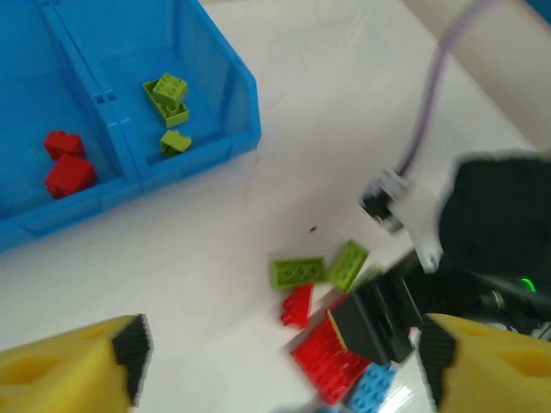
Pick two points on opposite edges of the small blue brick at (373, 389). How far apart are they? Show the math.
True size ≈ 3.2 cm
Edge pixels: (358, 382), (386, 395)
Apparent size = √((386 − 358)² + (395 − 382)²) = 31 px
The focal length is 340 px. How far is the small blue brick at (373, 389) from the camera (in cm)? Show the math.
Depth = focal length × true size / apparent size = 340 × 3.2 / 31 = 35.1 cm
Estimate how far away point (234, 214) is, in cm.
42.0
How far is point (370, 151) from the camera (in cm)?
52.3
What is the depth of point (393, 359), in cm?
23.9
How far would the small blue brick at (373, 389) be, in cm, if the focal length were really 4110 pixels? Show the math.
Depth = focal length × true size / apparent size = 4110 × 3.2 / 31 = 424.3 cm
